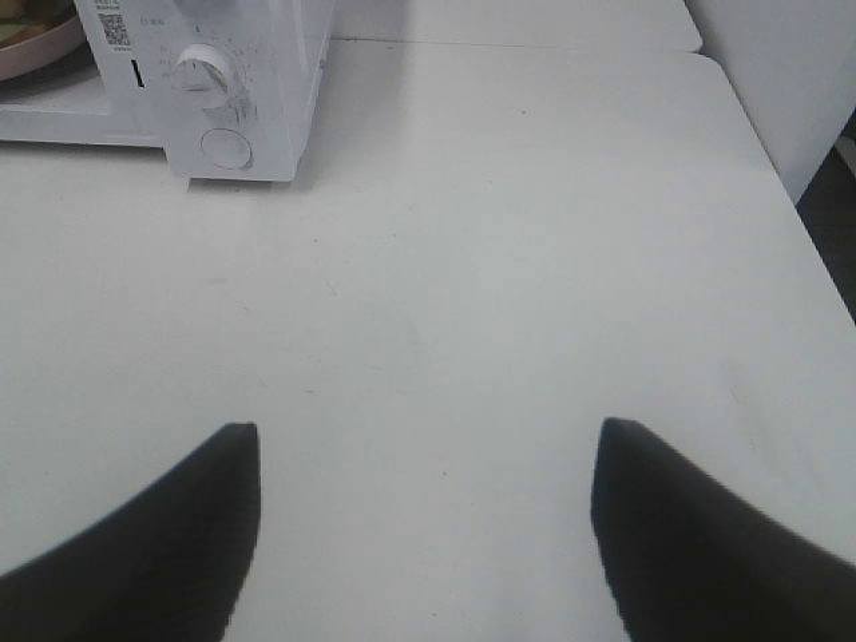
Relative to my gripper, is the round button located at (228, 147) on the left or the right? For the round button located at (228, 147), it's left.
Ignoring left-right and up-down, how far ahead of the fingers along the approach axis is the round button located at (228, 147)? Still 39.8 cm.
